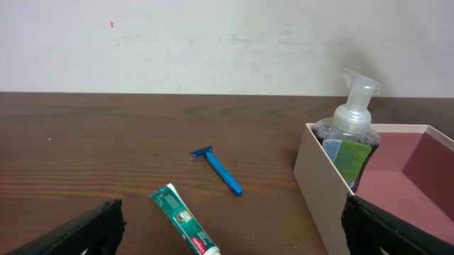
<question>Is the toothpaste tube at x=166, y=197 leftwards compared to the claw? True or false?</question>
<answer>True.</answer>
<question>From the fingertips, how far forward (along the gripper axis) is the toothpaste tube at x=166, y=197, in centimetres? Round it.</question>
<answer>16 cm forward.</answer>
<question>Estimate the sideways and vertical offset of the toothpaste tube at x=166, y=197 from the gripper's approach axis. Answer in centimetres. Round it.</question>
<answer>8 cm left / 14 cm down.</answer>
